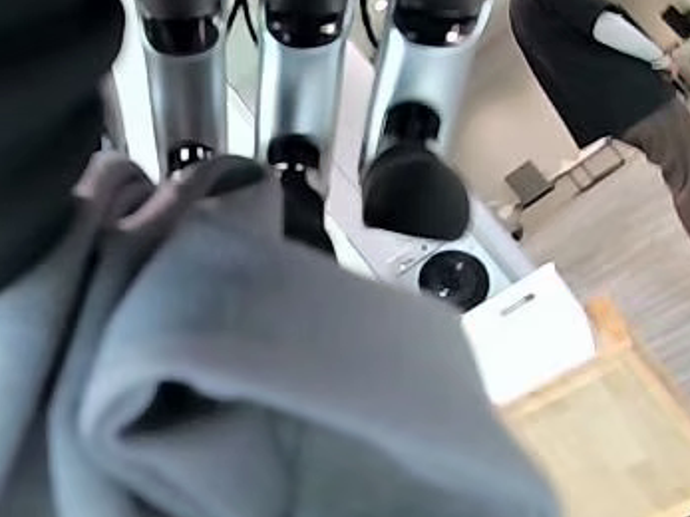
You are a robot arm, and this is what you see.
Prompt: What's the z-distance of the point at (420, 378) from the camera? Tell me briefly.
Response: The point at (420, 378) appears at a camera distance of 2.9 in.

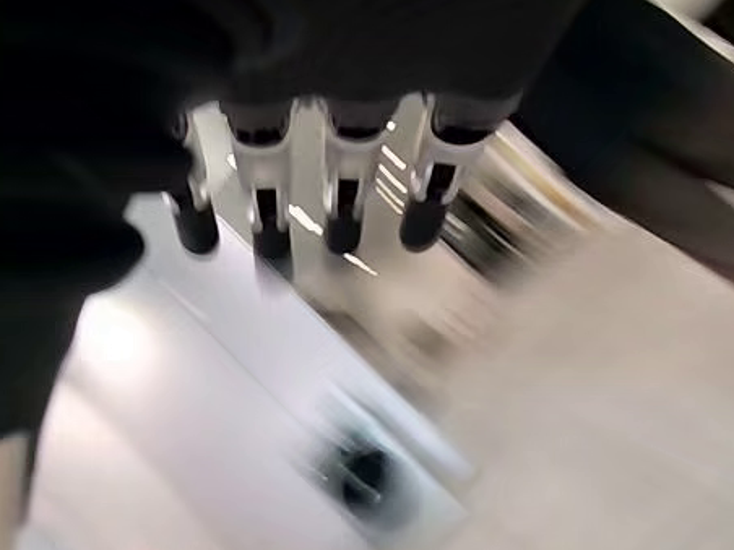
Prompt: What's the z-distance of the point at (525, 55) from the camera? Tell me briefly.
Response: The point at (525, 55) appears at a camera distance of 3.0 in.

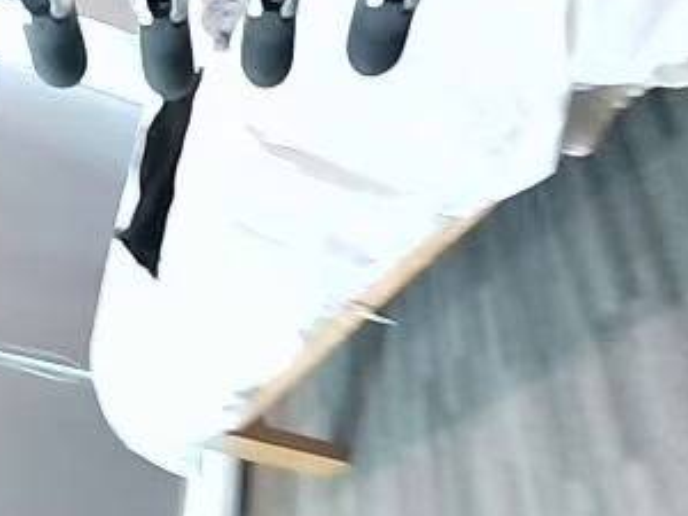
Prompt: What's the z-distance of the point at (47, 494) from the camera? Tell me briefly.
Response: The point at (47, 494) appears at a camera distance of 56.8 in.

